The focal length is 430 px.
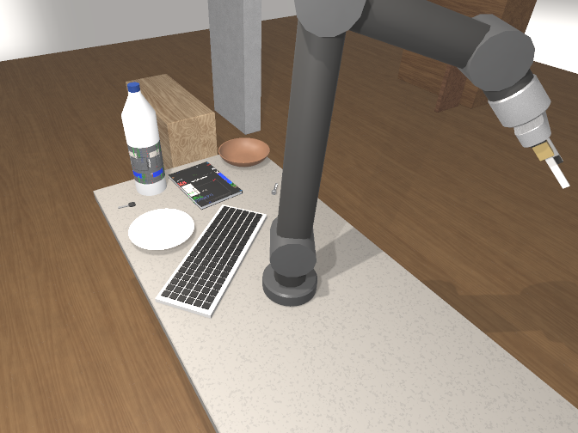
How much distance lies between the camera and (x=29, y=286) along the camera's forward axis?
1.92 m

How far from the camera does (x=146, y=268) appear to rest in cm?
96.9

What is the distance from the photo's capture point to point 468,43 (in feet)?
2.14

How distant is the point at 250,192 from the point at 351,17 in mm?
718

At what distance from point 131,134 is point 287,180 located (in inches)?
21.42

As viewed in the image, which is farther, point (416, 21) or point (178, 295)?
point (178, 295)

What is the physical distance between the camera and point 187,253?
1.00m

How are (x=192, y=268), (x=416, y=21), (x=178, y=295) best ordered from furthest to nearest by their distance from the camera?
(x=192, y=268) > (x=178, y=295) > (x=416, y=21)

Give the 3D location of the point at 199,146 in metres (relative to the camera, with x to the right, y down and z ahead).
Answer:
(-0.527, -0.409, 2.456)

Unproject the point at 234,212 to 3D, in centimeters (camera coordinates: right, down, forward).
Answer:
(-14.7, -1.0, 113.0)

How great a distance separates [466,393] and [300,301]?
0.34m

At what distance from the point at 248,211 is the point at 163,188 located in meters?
0.28

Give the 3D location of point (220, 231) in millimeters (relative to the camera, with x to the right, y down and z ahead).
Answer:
(-173, 38, 1061)

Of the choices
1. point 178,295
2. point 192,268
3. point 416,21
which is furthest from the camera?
point 192,268

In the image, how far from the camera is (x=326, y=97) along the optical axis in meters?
0.65

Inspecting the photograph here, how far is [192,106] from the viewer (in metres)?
2.44

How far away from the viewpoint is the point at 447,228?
7.978 ft

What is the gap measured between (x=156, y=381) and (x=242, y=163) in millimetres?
927

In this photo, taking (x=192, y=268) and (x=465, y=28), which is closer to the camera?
(x=465, y=28)

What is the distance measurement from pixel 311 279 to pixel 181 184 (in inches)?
20.83

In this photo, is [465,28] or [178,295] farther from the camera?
[178,295]

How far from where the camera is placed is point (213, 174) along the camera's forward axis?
4.192 ft

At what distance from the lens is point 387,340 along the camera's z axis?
33.65 inches
